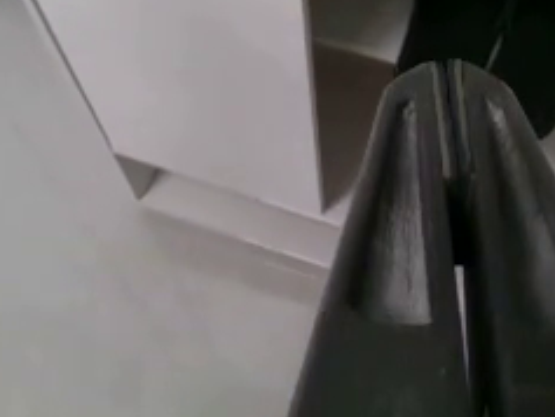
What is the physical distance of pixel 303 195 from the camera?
2.890 feet

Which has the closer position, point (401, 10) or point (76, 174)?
point (401, 10)

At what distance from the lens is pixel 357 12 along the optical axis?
0.738 meters

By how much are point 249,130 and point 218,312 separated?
0.332 meters

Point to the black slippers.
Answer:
(511, 3)

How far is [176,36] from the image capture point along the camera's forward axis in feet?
2.281

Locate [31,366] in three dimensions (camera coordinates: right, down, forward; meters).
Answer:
(-0.307, 0.197, 1.058)

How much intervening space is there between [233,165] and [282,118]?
0.147m

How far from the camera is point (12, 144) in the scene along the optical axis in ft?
3.862

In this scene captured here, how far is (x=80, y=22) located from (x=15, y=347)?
1.673ft

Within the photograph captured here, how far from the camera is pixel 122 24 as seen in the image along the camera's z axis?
70.8 centimetres

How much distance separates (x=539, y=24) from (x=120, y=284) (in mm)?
657

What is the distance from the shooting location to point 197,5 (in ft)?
2.103

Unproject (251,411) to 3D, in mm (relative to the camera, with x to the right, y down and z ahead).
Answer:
(-28, 250, 1000)

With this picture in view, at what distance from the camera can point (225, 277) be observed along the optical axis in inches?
41.75

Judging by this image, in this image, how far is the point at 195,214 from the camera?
1.079 meters
